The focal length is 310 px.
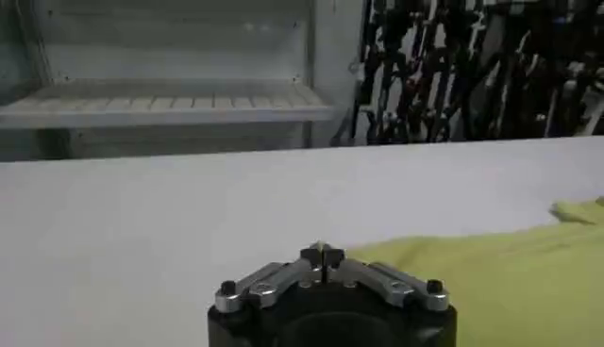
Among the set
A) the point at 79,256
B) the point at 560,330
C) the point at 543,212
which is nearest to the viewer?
the point at 560,330

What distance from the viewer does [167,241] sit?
28.5 centimetres

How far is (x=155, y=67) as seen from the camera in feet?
3.609

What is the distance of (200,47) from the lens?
1.110 meters

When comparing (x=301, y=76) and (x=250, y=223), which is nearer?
(x=250, y=223)

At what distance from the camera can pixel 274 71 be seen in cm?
120.7

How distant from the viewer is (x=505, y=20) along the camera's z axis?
3.915 ft

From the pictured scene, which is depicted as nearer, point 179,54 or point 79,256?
point 79,256

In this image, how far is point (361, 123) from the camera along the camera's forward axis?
1.278 metres

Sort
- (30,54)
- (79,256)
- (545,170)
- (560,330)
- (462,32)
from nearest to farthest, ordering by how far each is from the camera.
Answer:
(560,330), (79,256), (545,170), (30,54), (462,32)

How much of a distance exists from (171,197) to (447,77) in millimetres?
1169

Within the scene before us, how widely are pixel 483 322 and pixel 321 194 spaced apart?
20.5 centimetres

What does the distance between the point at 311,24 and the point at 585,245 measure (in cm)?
106.6

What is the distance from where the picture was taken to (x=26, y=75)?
979mm

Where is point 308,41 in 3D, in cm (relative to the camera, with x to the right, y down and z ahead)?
(1.9, -51.2, 116.6)

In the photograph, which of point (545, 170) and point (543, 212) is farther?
point (545, 170)

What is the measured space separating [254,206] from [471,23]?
115.6 cm

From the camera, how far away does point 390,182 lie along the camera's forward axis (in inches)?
16.19

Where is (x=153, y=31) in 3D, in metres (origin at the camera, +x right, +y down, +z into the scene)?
(-0.510, -0.498, 1.054)

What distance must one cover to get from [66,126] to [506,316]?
95.6 cm

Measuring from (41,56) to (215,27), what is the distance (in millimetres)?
562

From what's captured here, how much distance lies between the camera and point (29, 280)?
0.238m

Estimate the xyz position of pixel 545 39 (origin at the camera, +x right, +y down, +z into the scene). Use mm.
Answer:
(915, -523, 1169)
